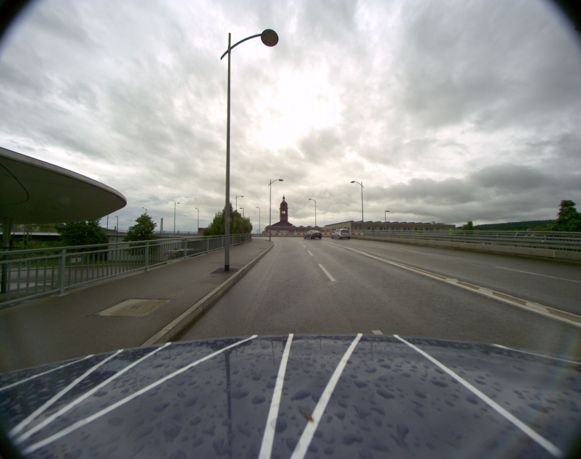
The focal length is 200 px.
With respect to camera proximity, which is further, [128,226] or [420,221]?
[420,221]

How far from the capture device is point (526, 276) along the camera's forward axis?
6.85 metres

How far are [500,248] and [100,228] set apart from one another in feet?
201

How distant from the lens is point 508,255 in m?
10.6

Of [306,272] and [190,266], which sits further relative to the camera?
[190,266]

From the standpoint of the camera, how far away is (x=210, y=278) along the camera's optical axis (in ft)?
21.3

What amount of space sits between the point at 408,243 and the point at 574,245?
1099 cm

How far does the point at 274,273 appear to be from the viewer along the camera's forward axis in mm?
8012

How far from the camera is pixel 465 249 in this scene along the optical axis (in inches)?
517

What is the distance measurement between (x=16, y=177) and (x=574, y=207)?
25.8 metres

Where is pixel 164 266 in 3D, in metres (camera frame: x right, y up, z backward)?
(-4.77, -1.32, -7.66)

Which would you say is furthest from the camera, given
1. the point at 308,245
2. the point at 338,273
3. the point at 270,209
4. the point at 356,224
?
the point at 356,224

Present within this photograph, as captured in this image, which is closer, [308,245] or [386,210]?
[308,245]

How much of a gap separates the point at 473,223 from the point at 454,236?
1612mm

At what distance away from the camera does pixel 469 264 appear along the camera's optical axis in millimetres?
9073

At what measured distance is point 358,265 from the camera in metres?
8.99

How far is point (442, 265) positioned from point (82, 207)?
21.4 meters

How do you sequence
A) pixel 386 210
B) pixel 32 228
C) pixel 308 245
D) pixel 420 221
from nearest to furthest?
pixel 308 245 < pixel 386 210 < pixel 32 228 < pixel 420 221

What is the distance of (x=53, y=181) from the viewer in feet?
29.5

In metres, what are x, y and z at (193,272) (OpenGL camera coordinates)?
(-3.55, -1.47, -7.36)

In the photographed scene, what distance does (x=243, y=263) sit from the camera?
372 inches

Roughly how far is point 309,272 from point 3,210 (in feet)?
69.7

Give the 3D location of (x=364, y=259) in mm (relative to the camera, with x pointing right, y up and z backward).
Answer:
(3762, -1436, -10558)
